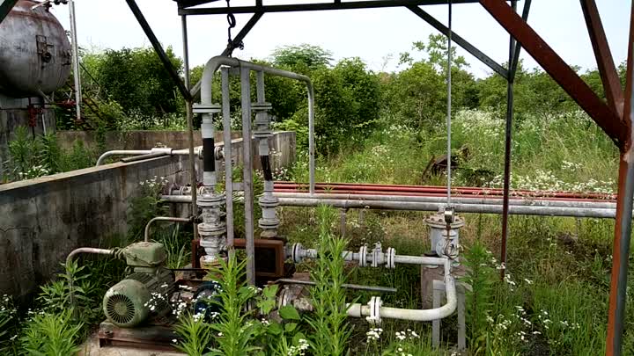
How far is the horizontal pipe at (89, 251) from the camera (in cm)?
377.5
